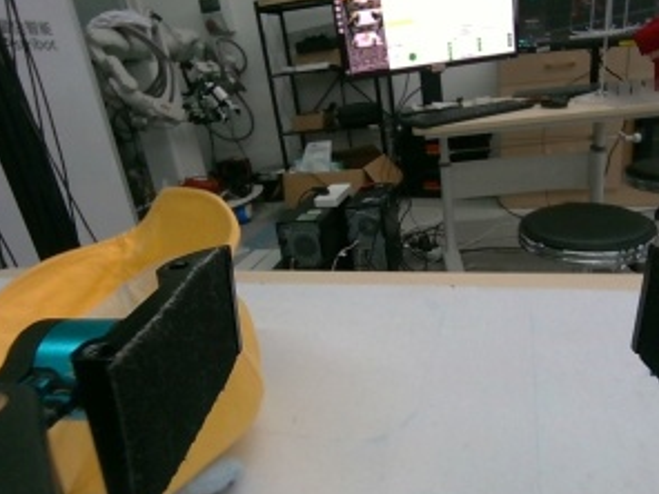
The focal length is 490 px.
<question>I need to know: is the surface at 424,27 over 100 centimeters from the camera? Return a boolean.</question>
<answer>True</answer>
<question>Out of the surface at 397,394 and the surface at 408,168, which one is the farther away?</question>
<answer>Looks like the surface at 408,168.</answer>
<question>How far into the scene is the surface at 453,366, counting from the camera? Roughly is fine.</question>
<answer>The depth is 33 centimeters.</answer>
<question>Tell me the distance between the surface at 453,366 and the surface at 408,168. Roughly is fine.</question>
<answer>It comes to 269 centimeters.</answer>
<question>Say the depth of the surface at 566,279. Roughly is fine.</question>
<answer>42 centimeters.</answer>
